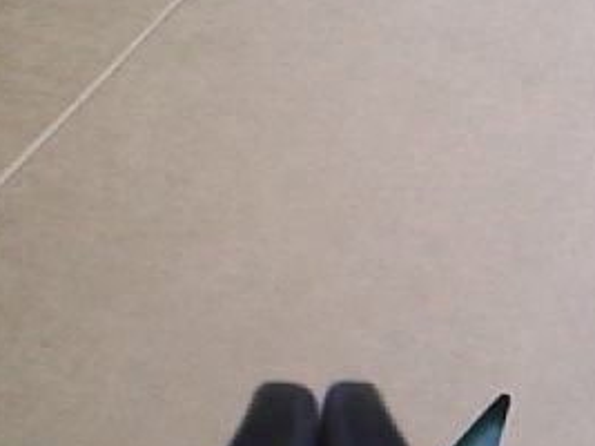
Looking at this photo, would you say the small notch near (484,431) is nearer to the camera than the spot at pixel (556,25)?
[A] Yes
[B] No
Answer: [A]
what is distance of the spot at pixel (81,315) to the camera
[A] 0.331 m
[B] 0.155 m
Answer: [A]
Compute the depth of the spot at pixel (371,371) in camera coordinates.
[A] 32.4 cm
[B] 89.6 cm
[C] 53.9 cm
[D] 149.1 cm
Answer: [A]
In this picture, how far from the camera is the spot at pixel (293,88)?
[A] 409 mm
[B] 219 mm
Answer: [A]
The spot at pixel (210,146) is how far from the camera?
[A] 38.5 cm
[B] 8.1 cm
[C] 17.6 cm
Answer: [A]
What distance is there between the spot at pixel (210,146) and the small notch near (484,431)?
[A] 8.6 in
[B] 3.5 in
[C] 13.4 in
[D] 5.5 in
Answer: [D]
